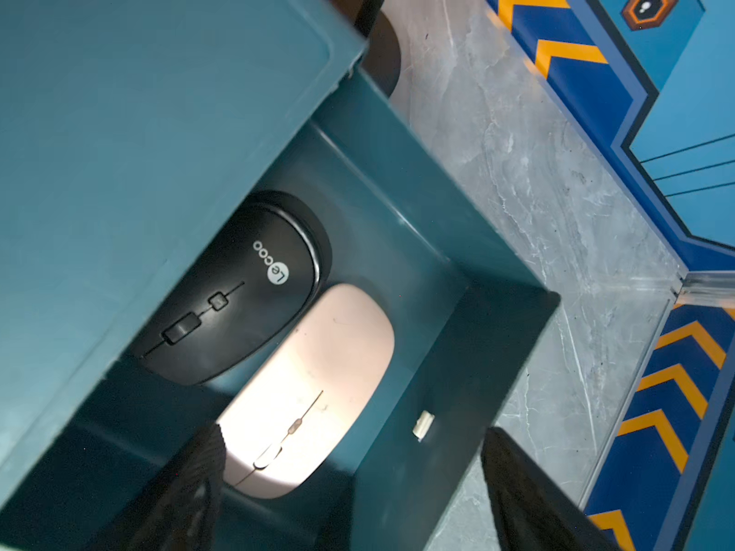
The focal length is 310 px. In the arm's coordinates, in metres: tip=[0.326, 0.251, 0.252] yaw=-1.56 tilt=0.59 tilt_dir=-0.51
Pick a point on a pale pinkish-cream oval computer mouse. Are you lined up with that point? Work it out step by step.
Pale pinkish-cream oval computer mouse: at (305, 396)
Spot straight below the gripper: (327, 378)
Offset right in the picture ≈ -0.012 m
Offset up in the picture ≈ -0.007 m
Picture right, in the arm's axes = (cos(yaw), sin(yaw)) = (cos(-1.56), sin(-1.56)) = (0.011, -1.000)
Picture up, in the arm's axes = (-sin(yaw), cos(yaw)) = (1.000, 0.011)
Move = offset right * picture right + offset up * picture up = -0.012 * (0.011, -1.000) + (-0.007) * (1.000, 0.011) = (-0.007, 0.012) m
New position = tip + move = (0.326, 0.251) + (-0.007, 0.012) = (0.319, 0.263) m
Distance to move = sqrt((-0.007)^2 + 0.012^2) = 0.014 m
Lined up (within 0.02 m)? 0.014 < 0.02, so yes
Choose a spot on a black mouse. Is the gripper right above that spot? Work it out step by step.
Black mouse: at (250, 285)
Spot straight below the gripper: (327, 378)
Offset right in the picture ≈ -0.039 m
Offset up in the picture ≈ 0.045 m
Picture right, in the arm's axes = (cos(yaw), sin(yaw)) = (cos(-1.56), sin(-1.56)) = (0.011, -1.000)
Picture up, in the arm's axes = (-sin(yaw), cos(yaw)) = (1.000, 0.011)
Move = offset right * picture right + offset up * picture up = -0.039 * (0.011, -1.000) + 0.045 * (1.000, 0.011) = (0.045, 0.039) m
New position = tip + move = (0.326, 0.251) + (0.045, 0.039) = (0.371, 0.290) m
Distance to move = sqrt(0.045^2 + 0.039^2) = 0.060 m
Lined up (within 0.02 m)? 0.060 >= 0.02, so no
